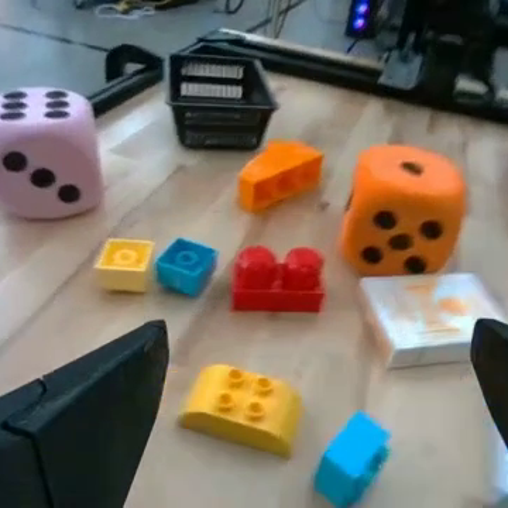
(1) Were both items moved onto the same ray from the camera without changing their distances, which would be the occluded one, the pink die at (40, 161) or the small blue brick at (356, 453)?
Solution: the pink die
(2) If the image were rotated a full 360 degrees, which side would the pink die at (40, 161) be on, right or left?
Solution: left
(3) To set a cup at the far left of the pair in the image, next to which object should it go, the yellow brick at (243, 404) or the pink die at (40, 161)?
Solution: the pink die
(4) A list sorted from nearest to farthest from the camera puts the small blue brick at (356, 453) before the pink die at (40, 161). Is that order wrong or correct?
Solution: correct
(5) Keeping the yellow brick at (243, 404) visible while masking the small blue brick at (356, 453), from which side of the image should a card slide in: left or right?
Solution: right
